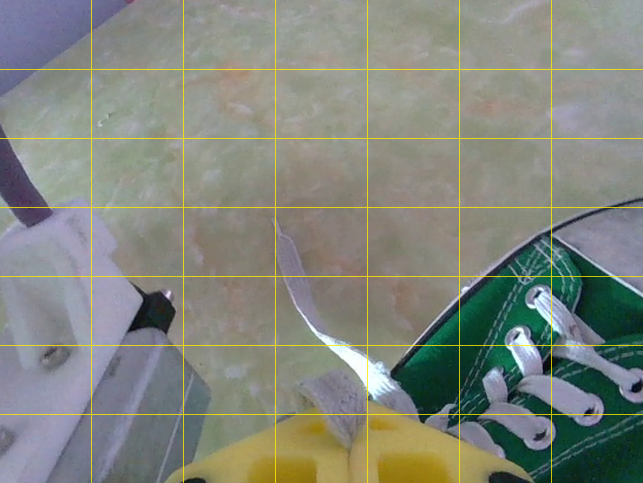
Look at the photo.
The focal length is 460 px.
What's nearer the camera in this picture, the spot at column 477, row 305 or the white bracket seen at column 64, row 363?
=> the white bracket seen at column 64, row 363
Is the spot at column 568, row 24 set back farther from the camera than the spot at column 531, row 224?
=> yes
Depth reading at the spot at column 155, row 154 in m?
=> 0.354 metres
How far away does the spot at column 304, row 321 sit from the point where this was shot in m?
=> 0.230 metres
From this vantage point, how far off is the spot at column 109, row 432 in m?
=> 0.084 metres
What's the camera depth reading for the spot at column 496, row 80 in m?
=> 0.266 metres
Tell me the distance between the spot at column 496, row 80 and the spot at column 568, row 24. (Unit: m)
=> 0.057 metres
